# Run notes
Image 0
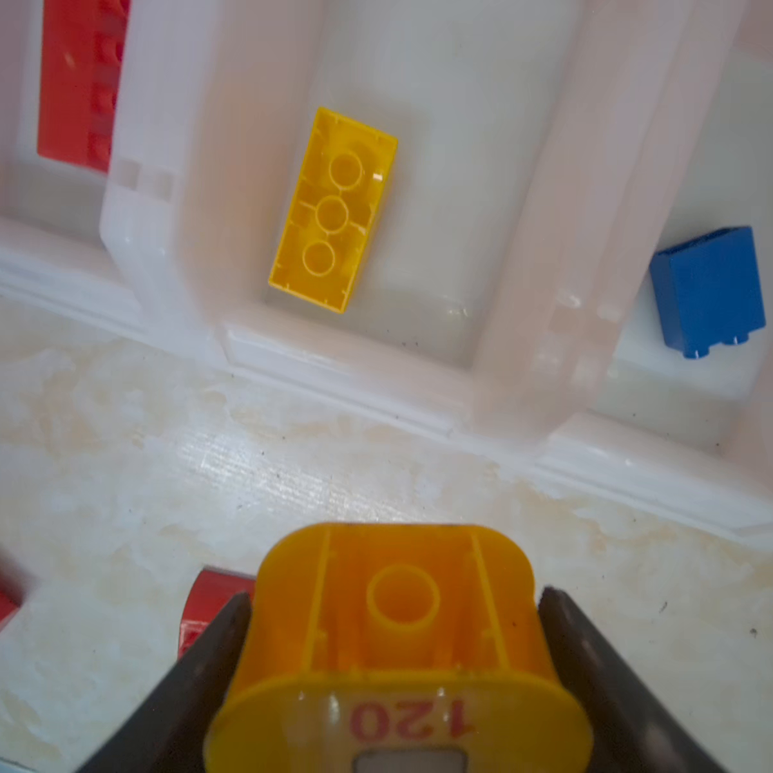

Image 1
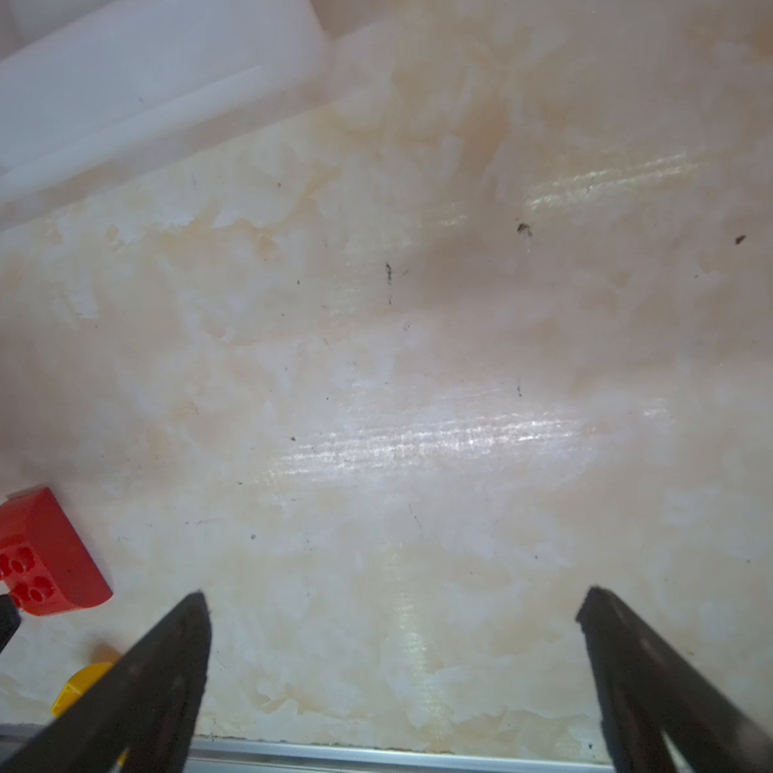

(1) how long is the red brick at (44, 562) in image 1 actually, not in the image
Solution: It measures roughly 59 mm.
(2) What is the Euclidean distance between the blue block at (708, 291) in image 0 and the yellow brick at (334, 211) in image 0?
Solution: Best guess: 147 mm.
